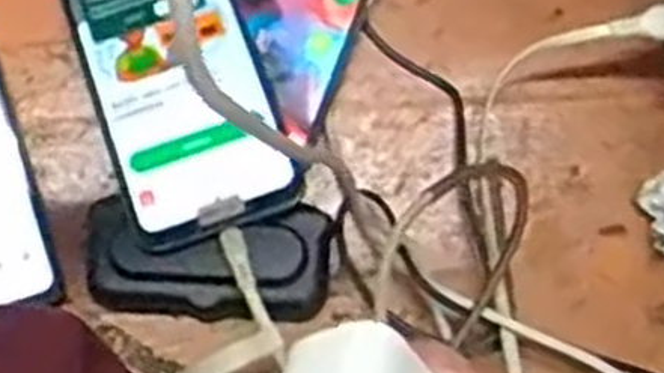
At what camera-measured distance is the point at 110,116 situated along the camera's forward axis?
20.15 inches

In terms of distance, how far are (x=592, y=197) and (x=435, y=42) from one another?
10.1 centimetres

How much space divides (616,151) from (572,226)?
0.040 meters

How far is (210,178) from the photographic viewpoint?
49.9 centimetres

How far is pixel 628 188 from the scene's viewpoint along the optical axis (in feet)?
1.758

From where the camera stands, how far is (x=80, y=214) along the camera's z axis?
52.8 centimetres

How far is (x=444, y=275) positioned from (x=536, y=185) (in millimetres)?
59

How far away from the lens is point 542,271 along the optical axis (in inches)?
20.98

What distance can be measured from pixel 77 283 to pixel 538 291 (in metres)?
0.207

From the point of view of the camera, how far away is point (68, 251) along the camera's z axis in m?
0.526

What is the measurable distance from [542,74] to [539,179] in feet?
0.163

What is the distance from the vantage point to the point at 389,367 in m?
0.198

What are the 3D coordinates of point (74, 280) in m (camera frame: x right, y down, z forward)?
(-0.116, 0.042, 0.520)

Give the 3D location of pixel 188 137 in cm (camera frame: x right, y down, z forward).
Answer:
(-6.2, -2.1, 50.5)

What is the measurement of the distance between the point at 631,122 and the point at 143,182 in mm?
224

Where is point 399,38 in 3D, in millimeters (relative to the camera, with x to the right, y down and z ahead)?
(32, -69, 549)

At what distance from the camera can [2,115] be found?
20.78 inches

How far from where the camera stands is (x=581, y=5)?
55.6 cm
